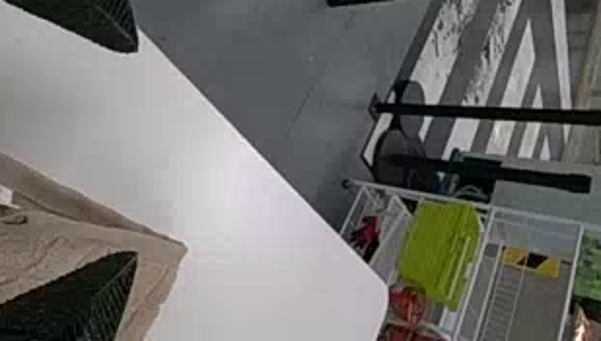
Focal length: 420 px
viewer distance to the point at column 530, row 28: 4.06 m
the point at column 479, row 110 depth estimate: 1.72 m
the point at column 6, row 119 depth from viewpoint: 0.21 m
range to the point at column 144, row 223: 0.28 m
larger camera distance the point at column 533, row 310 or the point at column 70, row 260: The point at column 533, row 310
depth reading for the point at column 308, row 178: 1.72 m
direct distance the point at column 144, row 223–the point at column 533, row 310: 2.12 m
